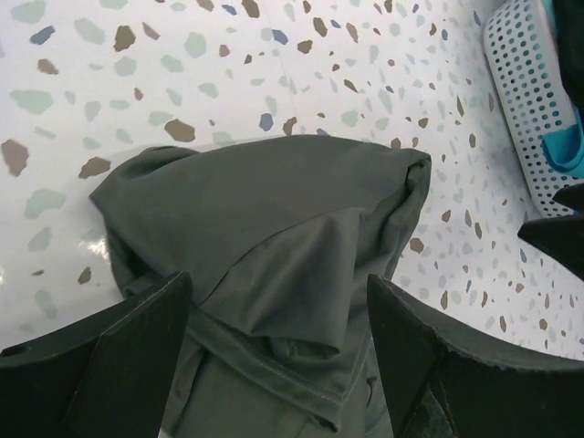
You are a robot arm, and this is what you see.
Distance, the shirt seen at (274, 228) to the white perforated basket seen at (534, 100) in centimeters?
39.3
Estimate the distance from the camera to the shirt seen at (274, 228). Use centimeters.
24.7
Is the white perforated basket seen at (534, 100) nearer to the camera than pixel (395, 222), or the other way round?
pixel (395, 222)
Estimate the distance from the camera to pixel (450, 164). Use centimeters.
41.2
